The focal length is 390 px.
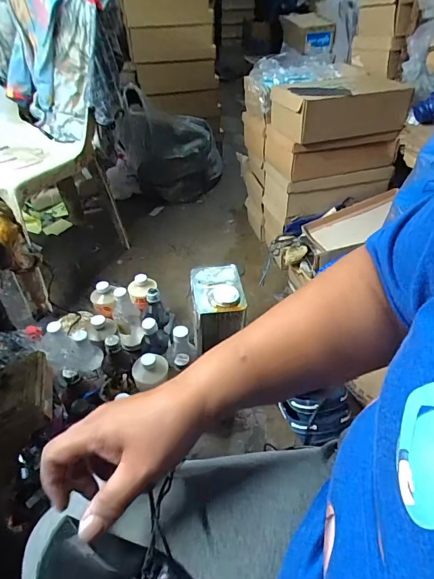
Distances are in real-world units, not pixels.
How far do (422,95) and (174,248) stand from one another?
0.85 metres

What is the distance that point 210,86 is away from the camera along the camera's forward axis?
1748 mm

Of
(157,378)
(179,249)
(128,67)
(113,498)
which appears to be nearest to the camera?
(113,498)

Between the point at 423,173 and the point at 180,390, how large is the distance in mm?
671

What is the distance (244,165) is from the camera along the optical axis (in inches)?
56.71

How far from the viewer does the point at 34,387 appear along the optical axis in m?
0.52

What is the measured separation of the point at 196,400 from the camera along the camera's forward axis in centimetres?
28.4

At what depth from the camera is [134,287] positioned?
38.17 inches

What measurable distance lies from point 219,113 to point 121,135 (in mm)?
543

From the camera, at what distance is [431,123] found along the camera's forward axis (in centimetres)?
94.7

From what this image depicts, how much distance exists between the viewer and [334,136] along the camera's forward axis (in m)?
0.98

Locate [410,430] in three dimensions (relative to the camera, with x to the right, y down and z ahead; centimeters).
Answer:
(8.0, 5.8, 16.0)

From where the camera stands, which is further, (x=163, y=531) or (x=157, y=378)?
(x=157, y=378)

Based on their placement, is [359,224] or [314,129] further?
[359,224]

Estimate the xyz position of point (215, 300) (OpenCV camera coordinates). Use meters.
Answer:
(-0.003, 0.023, 0.798)

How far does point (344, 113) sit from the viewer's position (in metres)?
0.94

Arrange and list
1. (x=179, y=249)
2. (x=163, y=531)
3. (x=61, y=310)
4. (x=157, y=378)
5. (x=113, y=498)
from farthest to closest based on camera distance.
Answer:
(x=179, y=249) > (x=61, y=310) > (x=157, y=378) > (x=163, y=531) > (x=113, y=498)

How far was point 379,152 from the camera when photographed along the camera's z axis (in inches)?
41.52

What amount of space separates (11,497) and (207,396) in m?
0.58

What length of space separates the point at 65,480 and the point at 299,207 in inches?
36.91

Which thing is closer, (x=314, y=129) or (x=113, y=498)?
(x=113, y=498)

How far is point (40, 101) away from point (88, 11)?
30.9 cm

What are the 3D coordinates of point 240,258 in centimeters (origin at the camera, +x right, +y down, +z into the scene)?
(8.2, -10.5, 132.1)
